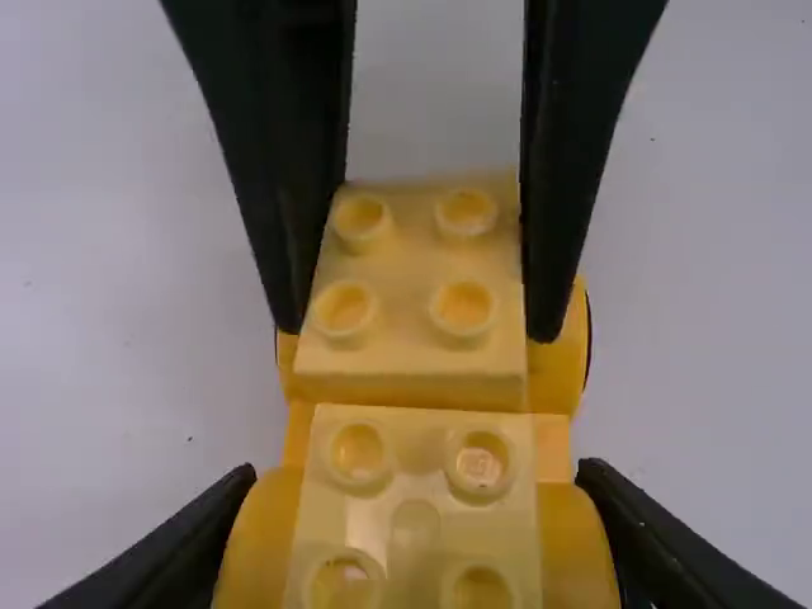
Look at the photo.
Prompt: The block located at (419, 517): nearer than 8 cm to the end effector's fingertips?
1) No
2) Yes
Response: 2

